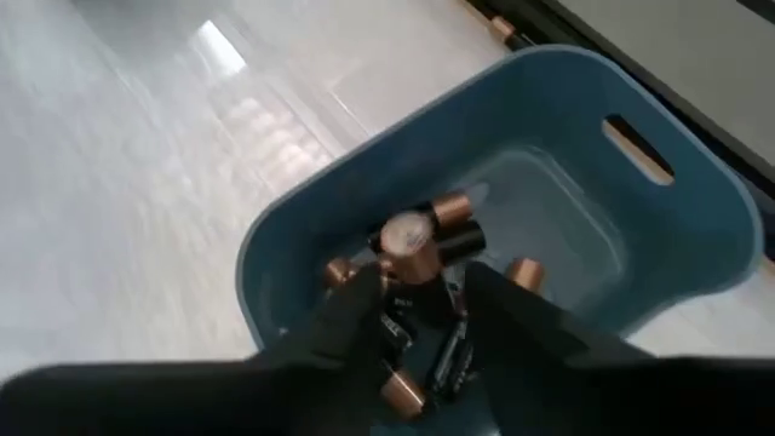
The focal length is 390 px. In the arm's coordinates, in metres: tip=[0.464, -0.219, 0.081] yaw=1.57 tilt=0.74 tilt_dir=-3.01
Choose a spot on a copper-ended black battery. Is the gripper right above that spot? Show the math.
Copper-ended black battery: at (412, 244)
Where the gripper would land: (427, 312)
Gap right in the picture ≈ -0.004 m
Gap up in the picture ≈ 0.024 m
Picture right, in the arm's axes = (cos(yaw), sin(yaw)) = (cos(1.57), sin(1.57)) = (0.001, 1.000)
Picture up, in the arm's axes = (-sin(yaw), cos(yaw)) = (-1.000, 0.001)
Move = gap right × picture right + gap up × picture up = -0.004 × (0.001, 1.000) + 0.024 × (-1.000, 0.001) = (-0.024, -0.004) m
Target = tip + move = (0.464, -0.219) + (-0.024, -0.004) = (0.440, -0.223) m
Length of the move = √((-0.024)² + (-0.004)²) = 0.024 m
Lined up (within 0.02 m)? 0.024 ≥ 0.02, so no
